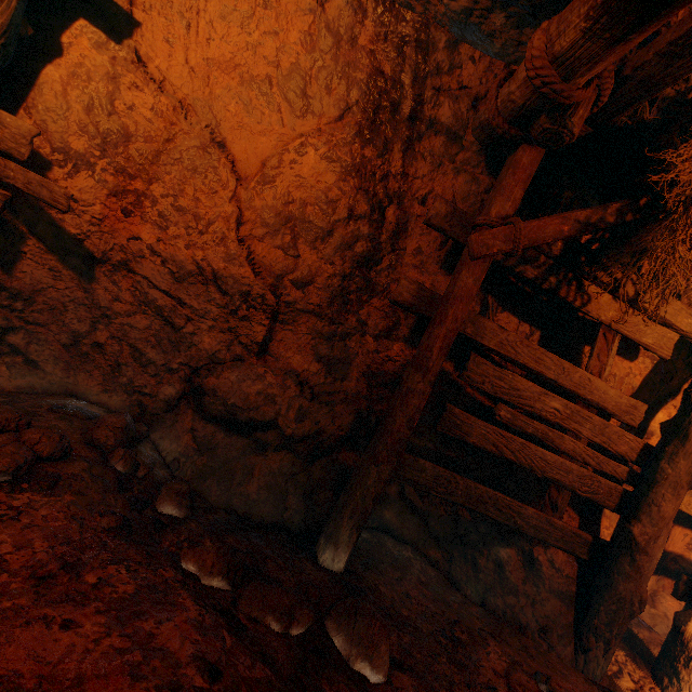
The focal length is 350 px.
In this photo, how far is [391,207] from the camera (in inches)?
126

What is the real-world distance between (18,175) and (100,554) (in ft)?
8.41

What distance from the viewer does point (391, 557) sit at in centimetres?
330

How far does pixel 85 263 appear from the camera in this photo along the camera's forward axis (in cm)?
294

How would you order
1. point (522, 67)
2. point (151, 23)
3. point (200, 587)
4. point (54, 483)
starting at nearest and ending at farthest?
1. point (200, 587)
2. point (54, 483)
3. point (522, 67)
4. point (151, 23)

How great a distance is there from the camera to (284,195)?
9.85 ft

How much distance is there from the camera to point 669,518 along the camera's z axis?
3.05 metres

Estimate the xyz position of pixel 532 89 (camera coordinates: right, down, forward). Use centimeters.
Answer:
(124, -170, 229)

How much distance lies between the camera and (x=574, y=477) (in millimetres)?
3209

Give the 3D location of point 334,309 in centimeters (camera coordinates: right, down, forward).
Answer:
(-11, -34, 320)

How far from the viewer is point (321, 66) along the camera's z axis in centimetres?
310

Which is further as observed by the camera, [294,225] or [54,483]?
[294,225]

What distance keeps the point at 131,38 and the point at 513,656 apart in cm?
578

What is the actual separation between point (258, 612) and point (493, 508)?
2151mm

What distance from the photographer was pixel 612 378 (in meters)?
3.44

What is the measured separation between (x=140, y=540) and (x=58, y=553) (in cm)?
46

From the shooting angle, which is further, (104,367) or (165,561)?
(104,367)

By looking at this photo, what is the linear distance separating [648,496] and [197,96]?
5.37 m

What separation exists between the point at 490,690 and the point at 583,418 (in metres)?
2.20

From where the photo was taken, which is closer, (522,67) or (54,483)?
(54,483)

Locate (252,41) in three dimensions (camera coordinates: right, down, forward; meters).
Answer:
(-0.82, -2.68, 3.05)

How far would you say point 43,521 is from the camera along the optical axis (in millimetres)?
1899

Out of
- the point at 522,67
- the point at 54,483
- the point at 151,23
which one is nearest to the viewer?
the point at 54,483
